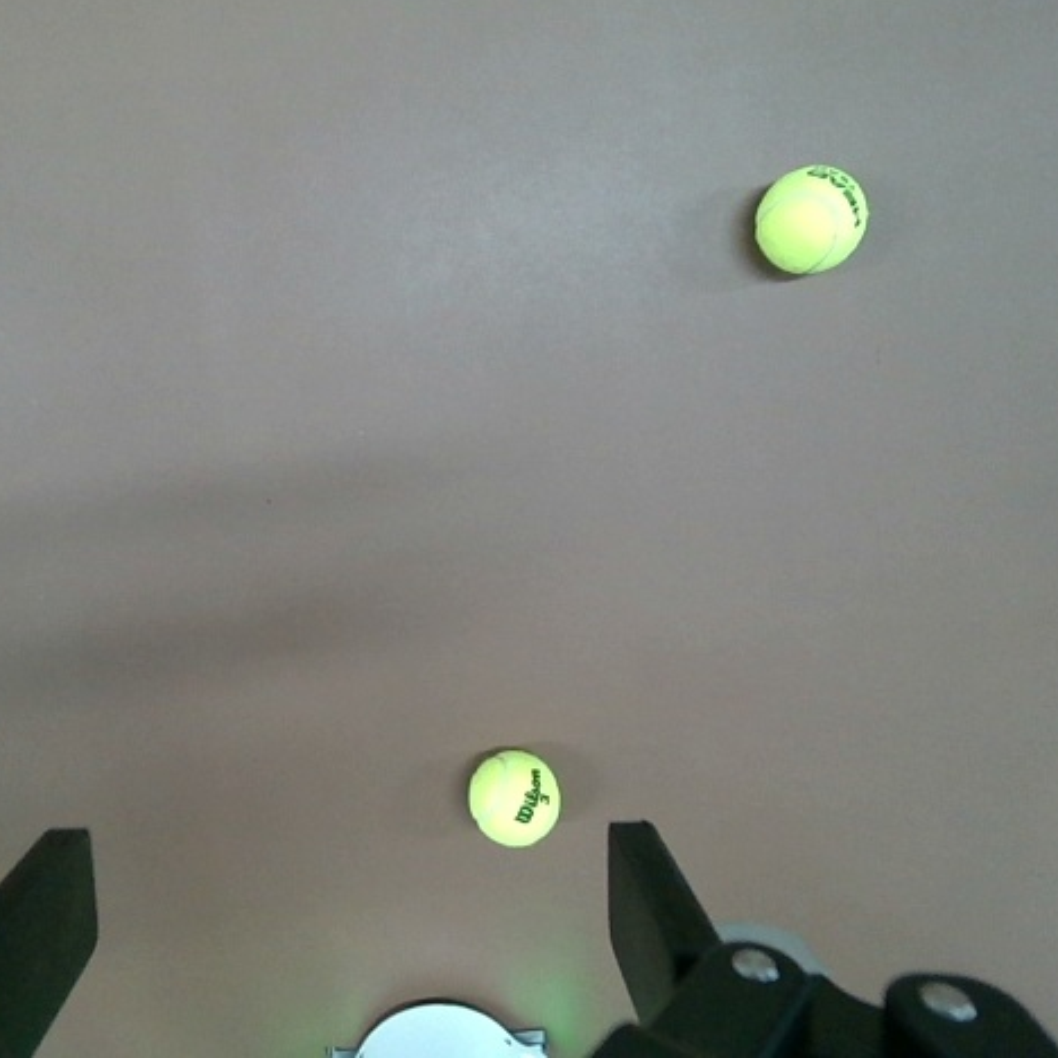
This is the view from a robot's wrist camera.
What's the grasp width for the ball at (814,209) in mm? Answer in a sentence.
My estimate is 66 millimeters.
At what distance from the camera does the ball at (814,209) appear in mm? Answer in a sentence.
It's 544 millimeters away.
